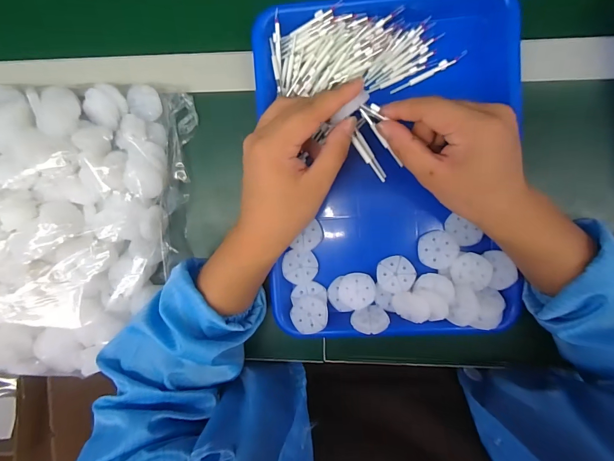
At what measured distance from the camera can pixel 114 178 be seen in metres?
0.367

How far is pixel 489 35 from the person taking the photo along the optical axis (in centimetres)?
33.7

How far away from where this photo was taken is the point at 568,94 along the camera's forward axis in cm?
38.1

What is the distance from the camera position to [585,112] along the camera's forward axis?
373 millimetres

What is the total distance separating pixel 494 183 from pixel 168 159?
31.3cm

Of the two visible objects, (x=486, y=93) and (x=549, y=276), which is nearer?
(x=549, y=276)

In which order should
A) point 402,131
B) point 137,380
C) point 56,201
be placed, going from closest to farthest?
point 402,131 → point 137,380 → point 56,201

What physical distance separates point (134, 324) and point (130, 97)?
0.235 meters

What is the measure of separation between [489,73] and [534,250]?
6.71 inches

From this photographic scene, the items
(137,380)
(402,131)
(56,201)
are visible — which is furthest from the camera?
(56,201)

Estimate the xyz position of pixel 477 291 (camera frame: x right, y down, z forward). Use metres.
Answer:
(0.172, 0.061, 0.360)

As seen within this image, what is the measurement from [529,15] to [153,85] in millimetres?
577

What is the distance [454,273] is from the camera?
360 mm

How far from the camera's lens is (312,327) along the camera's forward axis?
1.206ft

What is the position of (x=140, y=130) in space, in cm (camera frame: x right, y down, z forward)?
(-17.8, -10.7, 38.3)

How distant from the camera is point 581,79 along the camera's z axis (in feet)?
1.203

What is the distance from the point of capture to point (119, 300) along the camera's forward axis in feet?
1.221

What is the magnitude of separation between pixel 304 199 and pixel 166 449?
0.232 m

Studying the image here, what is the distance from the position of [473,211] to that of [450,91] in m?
0.132

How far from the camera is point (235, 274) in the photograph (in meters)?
0.320

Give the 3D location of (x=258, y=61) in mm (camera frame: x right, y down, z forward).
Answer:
(-48, -167, 353)

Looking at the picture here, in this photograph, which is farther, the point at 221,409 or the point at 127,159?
the point at 127,159
